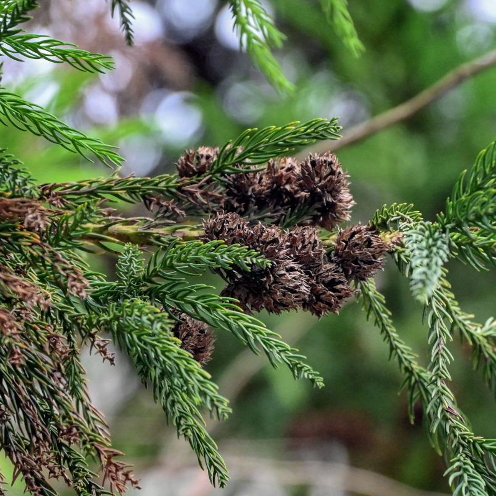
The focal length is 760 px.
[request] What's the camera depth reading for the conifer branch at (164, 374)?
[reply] 10.7 in, roughly.
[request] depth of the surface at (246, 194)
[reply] Roughly 12.8 in from the viewpoint.
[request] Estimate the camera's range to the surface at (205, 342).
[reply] That's 11.7 in.
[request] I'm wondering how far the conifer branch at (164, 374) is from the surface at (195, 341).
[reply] About 1.0 in.
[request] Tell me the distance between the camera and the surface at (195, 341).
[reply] It's roughly 11.6 in from the lens.
